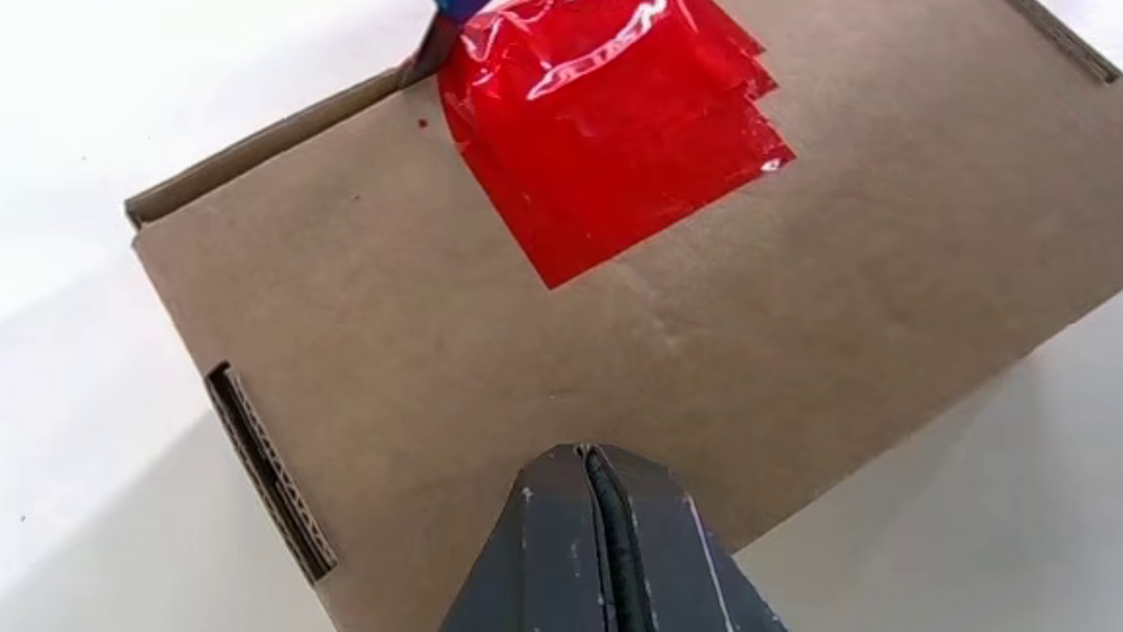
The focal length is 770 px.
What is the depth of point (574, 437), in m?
0.103
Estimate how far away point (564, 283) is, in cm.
11.2
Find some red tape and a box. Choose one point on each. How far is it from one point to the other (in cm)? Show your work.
Red tape: pixel (601, 96), depth: about 12.2 cm
Box: pixel (388, 359), depth: about 10.9 cm
Gap in the image plane: about 5.4 cm
Depth gap = 12.2 - 10.9 = 1.3 cm
Distance = sqrt(gap in the image plane^2 + depth gap^2) = sqrt(5.4^2 + 1.3^2) = 5.6 cm
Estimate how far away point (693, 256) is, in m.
0.112
